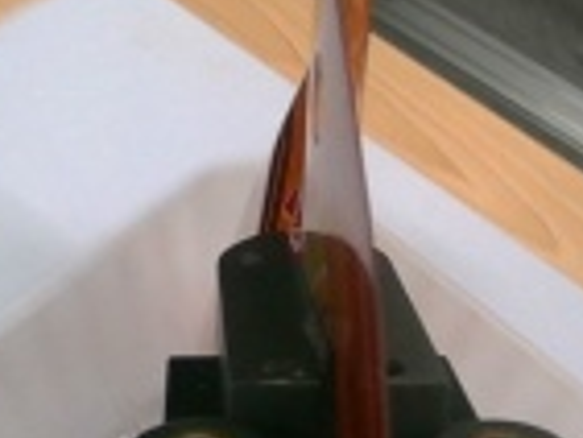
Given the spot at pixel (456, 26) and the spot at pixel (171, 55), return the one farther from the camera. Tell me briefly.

My answer is the spot at pixel (456, 26).

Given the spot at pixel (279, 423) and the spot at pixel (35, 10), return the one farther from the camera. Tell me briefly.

My answer is the spot at pixel (35, 10).

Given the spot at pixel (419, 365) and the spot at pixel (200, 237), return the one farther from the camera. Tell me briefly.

My answer is the spot at pixel (200, 237).

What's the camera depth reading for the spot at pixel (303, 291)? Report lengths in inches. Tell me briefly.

It's 3.8 in away.

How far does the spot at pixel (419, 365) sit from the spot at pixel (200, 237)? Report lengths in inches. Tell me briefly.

About 7.5 in apart.

